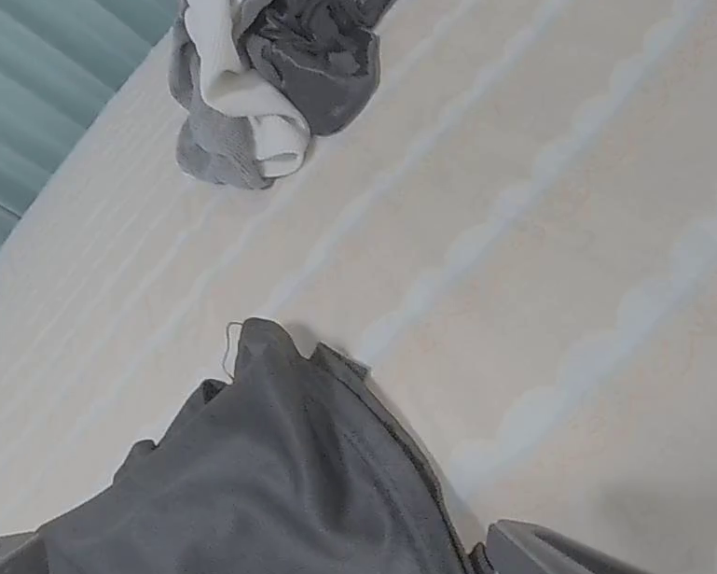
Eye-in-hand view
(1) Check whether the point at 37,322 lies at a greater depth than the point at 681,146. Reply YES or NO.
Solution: YES
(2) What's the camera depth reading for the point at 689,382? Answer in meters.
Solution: ~0.141 metres
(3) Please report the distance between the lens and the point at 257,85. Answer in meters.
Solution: ~0.328 metres
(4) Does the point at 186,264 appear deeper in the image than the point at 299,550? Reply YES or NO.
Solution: YES
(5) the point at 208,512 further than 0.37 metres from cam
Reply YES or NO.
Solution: NO
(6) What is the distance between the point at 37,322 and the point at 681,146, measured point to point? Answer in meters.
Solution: ~0.696 metres
